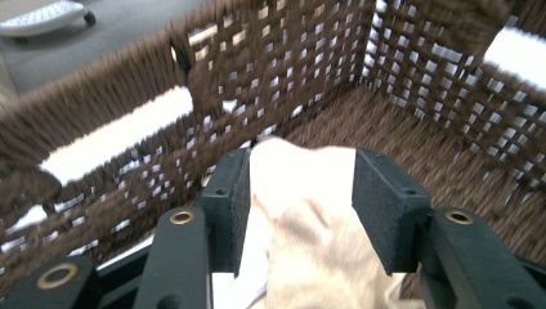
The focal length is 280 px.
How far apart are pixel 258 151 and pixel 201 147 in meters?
0.044

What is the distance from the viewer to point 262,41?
160 mm

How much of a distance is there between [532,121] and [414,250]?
146 mm

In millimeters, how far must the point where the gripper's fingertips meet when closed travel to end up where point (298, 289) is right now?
65

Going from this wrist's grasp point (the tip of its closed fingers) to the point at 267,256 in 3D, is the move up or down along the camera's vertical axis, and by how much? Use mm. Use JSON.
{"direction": "down", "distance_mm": 49}

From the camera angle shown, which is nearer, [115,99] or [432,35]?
[115,99]

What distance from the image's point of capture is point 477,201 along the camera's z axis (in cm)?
18.4

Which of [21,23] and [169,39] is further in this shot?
[21,23]

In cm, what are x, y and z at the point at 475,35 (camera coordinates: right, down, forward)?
(11.5, -6.8, 15.8)

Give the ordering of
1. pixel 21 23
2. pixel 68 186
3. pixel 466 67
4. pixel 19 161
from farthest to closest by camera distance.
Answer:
1. pixel 21 23
2. pixel 466 67
3. pixel 68 186
4. pixel 19 161

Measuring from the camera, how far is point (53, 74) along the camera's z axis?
4.159 ft

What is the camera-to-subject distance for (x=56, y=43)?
1.400 metres

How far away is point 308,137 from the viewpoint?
0.221 m

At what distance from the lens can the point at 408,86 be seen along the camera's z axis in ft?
0.698

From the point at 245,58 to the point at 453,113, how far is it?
150mm

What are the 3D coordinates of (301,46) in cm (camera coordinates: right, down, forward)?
(1.9, -7.0, 18.2)

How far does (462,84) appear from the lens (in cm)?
17.8

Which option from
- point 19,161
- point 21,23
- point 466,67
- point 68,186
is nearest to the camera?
point 19,161

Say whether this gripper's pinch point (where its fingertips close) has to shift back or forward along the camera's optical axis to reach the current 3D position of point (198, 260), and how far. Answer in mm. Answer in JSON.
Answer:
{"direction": "back", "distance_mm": 57}

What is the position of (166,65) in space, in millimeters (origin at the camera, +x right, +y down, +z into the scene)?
(-51, -43, 134)

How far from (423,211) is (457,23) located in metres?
0.146

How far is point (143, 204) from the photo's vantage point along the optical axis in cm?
17.8

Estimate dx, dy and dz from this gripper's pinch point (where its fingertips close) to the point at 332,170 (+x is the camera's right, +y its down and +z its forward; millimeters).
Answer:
(30, 3, 74)

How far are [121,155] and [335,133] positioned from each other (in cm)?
15.0

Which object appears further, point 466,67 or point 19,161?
point 466,67

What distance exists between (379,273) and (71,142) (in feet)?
0.527

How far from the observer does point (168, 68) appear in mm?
135
